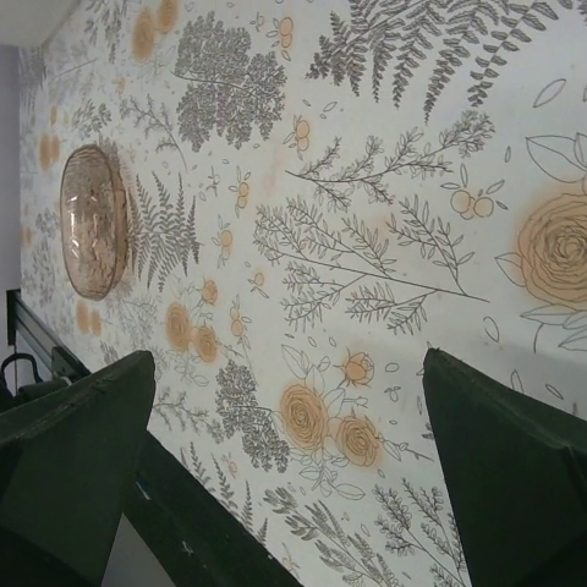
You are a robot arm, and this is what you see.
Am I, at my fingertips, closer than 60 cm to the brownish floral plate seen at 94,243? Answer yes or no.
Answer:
yes
